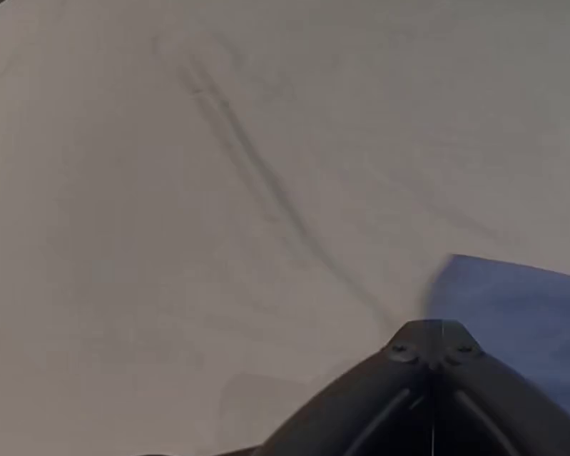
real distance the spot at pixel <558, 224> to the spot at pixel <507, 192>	5 centimetres
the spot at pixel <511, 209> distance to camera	28 centimetres
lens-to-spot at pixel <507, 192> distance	29 centimetres
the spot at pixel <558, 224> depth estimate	26 centimetres
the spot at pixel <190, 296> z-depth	26 centimetres
